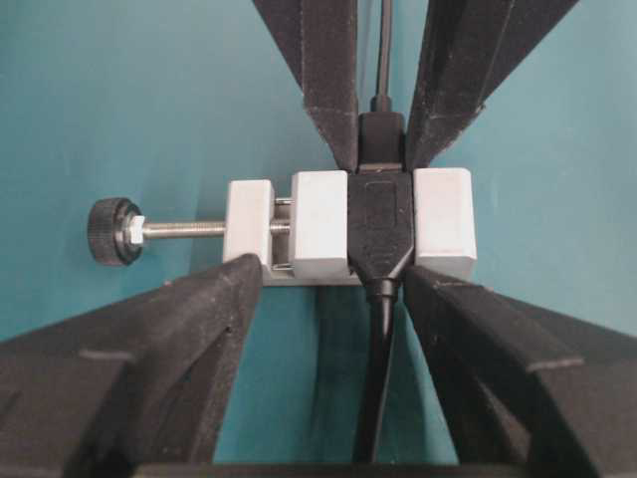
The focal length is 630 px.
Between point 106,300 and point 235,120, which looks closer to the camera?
point 106,300

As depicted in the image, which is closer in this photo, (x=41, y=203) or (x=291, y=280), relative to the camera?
(x=291, y=280)

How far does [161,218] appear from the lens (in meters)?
0.193

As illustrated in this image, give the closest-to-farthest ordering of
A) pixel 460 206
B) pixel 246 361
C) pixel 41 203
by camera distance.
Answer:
pixel 460 206, pixel 246 361, pixel 41 203

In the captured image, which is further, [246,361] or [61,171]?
[61,171]

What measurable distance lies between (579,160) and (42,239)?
165 mm

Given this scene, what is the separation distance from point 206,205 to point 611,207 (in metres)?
0.120

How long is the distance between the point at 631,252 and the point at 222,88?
135mm

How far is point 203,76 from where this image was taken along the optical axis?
0.212 metres

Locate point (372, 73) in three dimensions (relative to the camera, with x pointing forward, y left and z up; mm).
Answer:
(207, -21, 53)

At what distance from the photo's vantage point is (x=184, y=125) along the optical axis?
0.674 feet

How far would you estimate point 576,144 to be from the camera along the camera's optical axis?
0.192 m

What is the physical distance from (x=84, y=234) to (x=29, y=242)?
0.017m

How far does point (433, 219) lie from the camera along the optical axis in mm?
167

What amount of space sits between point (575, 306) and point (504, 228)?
29 millimetres

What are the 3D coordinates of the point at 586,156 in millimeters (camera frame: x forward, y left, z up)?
(190, -84, 24)

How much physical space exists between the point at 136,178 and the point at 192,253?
33mm

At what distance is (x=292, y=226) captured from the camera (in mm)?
159

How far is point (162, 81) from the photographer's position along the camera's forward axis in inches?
8.39

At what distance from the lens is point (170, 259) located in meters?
0.188

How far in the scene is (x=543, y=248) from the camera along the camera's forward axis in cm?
18.0

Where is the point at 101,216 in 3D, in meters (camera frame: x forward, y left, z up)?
(0.167, 0.054, 0.005)

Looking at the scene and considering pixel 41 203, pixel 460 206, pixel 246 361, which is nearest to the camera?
pixel 460 206
